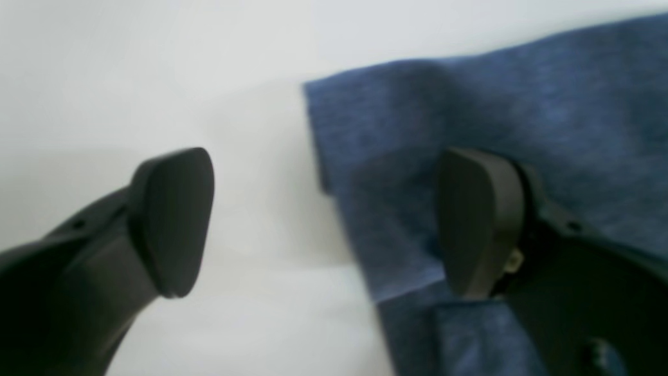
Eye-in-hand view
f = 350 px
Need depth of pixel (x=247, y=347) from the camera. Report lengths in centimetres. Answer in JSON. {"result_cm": 17.3}
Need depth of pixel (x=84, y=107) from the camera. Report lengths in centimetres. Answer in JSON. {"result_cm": 15.6}
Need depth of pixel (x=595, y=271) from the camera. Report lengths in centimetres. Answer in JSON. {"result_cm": 6.1}
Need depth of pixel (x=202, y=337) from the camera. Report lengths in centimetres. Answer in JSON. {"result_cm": 17.6}
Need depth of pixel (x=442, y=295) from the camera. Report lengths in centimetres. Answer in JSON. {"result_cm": 12.9}
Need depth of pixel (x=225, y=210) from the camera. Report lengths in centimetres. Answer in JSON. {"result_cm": 15.6}
